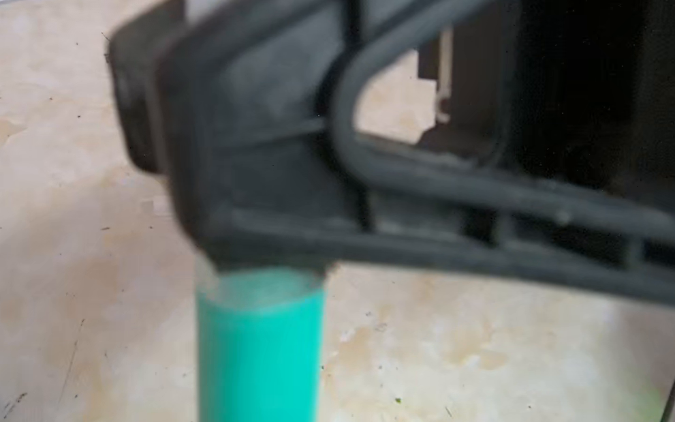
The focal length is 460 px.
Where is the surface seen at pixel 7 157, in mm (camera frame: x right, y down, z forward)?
(-276, -42, 337)

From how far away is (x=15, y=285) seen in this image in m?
0.28

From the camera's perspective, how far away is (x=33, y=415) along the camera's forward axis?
237mm

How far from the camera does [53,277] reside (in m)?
0.29

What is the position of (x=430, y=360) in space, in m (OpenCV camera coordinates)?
(0.062, 0.101, 0.355)

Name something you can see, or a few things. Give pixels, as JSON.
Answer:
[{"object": "teal pen", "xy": [254, 399]}]

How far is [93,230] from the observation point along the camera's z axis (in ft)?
1.06

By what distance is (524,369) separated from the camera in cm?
37.8

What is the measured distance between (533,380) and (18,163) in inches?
17.01

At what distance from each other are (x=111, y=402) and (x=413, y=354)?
211 millimetres

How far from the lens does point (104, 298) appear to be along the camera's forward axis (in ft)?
0.96

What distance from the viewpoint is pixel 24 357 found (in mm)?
253

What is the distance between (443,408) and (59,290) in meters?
0.27

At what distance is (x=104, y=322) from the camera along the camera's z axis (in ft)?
0.93
